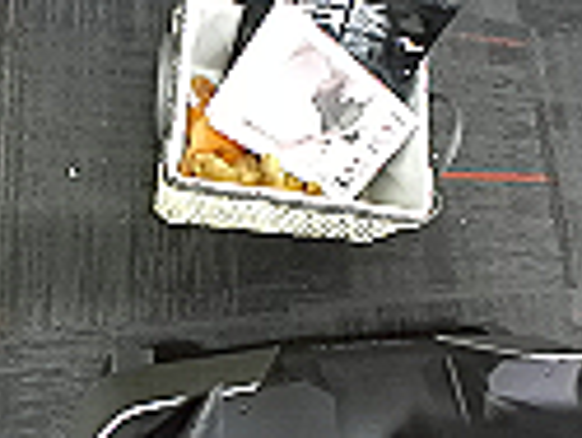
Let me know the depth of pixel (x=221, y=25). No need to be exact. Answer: 60 cm.
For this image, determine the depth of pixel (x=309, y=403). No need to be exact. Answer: 41 cm.
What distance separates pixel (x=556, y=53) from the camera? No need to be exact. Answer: 105 cm.
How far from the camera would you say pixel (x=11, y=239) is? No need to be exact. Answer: 57 cm.
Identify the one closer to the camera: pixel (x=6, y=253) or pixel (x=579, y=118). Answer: Pixel (x=6, y=253).
